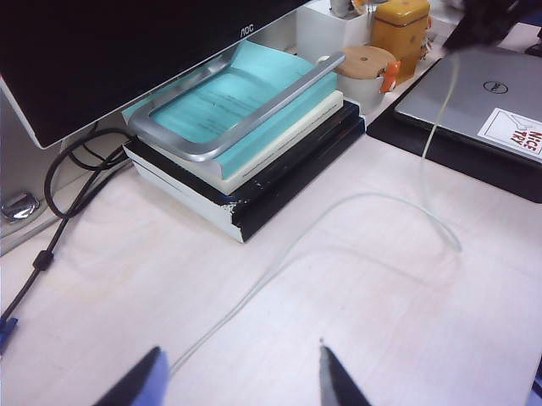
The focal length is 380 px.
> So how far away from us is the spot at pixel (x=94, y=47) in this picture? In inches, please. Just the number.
12.6
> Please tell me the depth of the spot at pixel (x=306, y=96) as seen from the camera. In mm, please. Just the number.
529
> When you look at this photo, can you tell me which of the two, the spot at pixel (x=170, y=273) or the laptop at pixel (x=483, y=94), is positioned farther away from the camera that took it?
laptop at pixel (x=483, y=94)
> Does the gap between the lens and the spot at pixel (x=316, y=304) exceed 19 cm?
Yes
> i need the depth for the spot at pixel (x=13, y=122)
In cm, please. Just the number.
45.7
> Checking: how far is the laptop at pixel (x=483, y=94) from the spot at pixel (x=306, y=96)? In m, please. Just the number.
0.330
